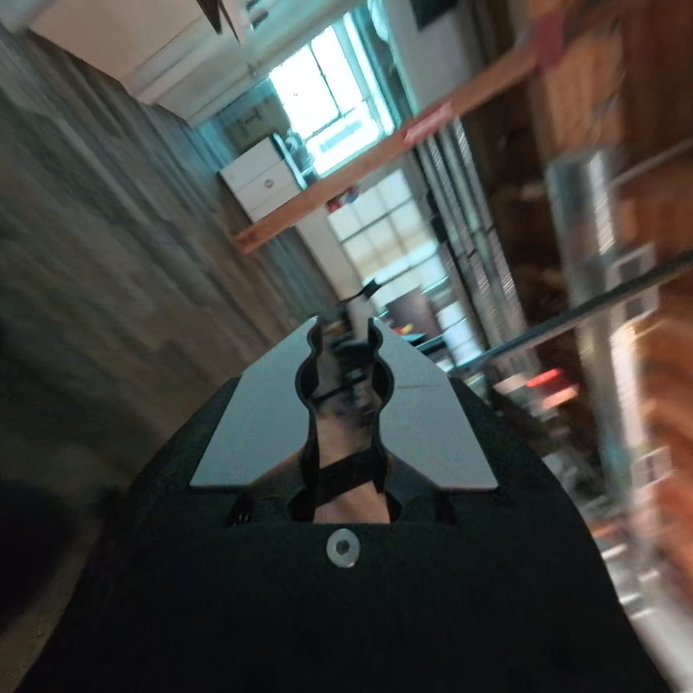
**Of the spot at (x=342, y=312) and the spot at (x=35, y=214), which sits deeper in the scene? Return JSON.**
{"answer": "spot at (x=342, y=312)"}

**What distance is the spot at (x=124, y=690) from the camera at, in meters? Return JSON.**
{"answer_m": 0.04}

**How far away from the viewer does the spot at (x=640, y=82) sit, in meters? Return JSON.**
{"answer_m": 2.25}

